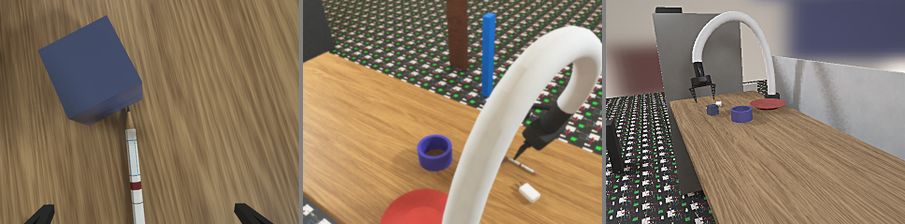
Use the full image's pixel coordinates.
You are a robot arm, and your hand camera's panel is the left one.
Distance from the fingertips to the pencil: 42 millimeters.
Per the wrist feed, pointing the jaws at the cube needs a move up.
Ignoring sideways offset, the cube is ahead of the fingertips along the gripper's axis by 32 millimeters.
